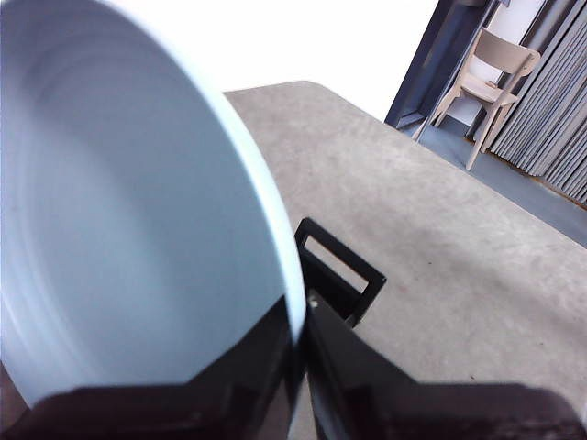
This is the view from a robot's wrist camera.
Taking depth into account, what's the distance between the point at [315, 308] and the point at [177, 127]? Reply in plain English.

7.5 cm

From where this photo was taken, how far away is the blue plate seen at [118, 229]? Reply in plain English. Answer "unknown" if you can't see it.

The blue plate seen at [118, 229] sits about 17.4 cm away.

